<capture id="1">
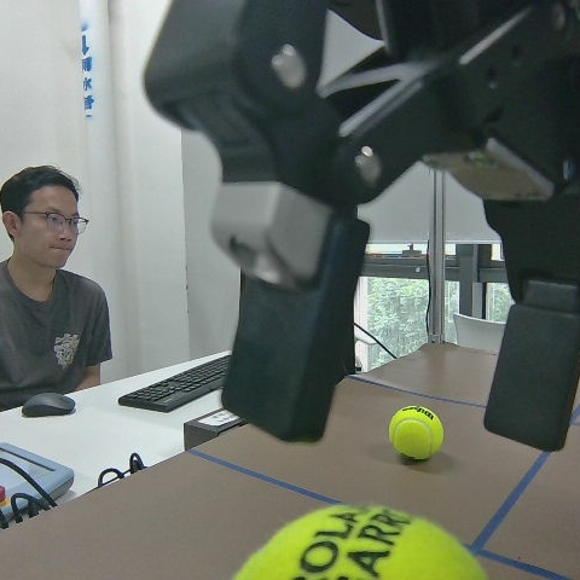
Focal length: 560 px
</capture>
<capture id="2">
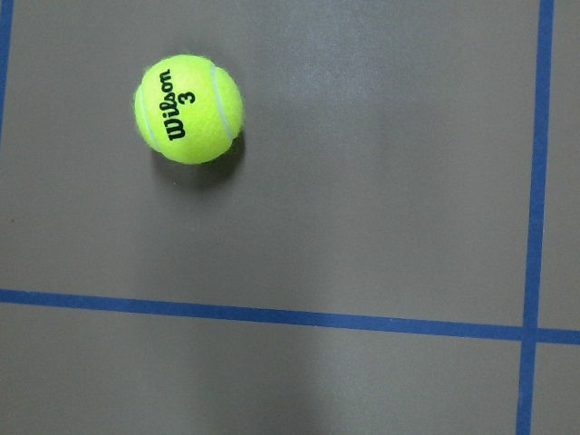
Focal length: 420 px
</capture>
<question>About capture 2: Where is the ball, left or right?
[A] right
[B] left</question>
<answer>[B]</answer>
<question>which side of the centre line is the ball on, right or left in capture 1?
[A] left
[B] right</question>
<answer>[B]</answer>
